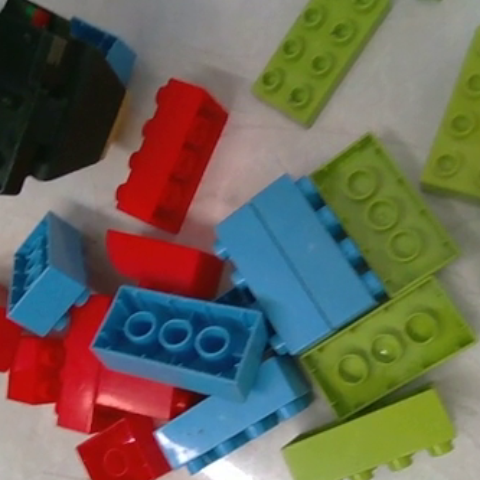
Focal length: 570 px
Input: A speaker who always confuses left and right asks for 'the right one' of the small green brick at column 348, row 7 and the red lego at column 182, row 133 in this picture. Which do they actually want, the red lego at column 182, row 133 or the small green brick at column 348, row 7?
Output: the red lego
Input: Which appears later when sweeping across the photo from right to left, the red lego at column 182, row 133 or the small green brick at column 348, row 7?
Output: the red lego
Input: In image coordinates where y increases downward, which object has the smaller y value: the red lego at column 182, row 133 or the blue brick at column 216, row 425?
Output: the red lego
